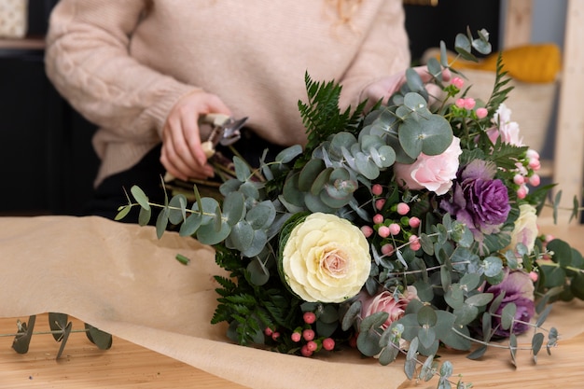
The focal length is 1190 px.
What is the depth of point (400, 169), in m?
1.329
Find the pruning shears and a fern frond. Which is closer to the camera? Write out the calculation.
Pruning shears: at (218, 133), depth ≈ 183.2 cm
Fern frond: at (326, 113), depth ≈ 136.7 cm
Comparison: 136.7 < 183.2
Closer to the camera: fern frond
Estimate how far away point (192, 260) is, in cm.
151.4
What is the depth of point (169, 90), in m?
1.947
